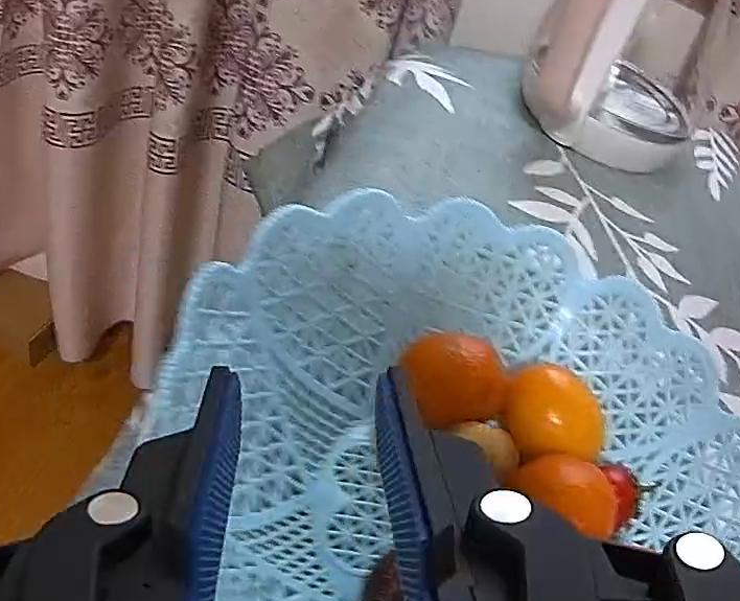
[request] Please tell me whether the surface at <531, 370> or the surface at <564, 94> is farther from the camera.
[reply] I think the surface at <564, 94>.
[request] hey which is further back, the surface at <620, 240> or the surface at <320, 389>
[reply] The surface at <620, 240>, by depth.
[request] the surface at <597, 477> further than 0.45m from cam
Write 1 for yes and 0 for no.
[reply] 0
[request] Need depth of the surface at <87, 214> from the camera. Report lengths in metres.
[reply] Close to 0.811m.
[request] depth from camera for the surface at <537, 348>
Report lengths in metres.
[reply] Close to 0.257m.
